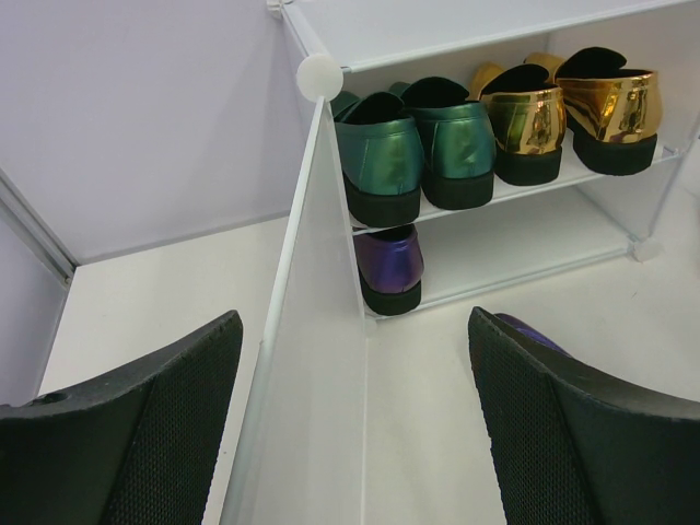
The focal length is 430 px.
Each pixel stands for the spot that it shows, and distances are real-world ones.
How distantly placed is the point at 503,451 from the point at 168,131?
66.1cm

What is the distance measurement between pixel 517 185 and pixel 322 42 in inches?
10.31

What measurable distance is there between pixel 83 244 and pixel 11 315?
164 millimetres

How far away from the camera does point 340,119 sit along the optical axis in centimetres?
43.5

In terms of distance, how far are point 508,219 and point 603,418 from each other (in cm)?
63.1

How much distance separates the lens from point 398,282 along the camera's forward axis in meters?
0.512

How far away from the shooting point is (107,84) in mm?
575

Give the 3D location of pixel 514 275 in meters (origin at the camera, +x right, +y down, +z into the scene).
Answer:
(0.215, 0.013, 0.580)

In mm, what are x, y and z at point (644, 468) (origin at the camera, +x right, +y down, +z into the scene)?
(39, 27, 57)

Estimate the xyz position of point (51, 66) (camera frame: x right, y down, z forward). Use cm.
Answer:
(-39.3, -25.7, 54.6)

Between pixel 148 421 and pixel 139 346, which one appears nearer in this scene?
pixel 148 421

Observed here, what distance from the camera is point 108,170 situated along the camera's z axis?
65.2 centimetres

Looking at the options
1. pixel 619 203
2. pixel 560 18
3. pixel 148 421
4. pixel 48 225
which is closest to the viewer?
pixel 148 421

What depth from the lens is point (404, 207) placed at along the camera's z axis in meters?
0.437

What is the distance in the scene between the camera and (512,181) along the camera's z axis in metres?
0.487

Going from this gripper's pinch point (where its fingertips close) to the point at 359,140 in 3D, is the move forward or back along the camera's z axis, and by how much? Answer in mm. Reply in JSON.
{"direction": "forward", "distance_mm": 268}

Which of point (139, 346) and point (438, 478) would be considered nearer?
point (438, 478)

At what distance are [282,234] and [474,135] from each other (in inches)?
15.37

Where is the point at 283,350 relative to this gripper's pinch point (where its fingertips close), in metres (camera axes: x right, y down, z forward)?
(-0.027, 0.015, 0.018)

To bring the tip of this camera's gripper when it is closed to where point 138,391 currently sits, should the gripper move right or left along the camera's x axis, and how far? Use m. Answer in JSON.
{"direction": "left", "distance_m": 0.040}

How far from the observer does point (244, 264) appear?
26.75 inches

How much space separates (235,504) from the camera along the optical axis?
116 mm

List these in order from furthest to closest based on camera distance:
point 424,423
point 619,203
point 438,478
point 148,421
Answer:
point 619,203 > point 424,423 > point 438,478 > point 148,421

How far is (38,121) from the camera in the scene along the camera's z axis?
1.918ft

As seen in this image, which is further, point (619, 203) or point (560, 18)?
point (619, 203)

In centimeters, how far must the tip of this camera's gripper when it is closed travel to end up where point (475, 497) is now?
34.8

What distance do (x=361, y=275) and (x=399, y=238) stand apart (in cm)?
7.3
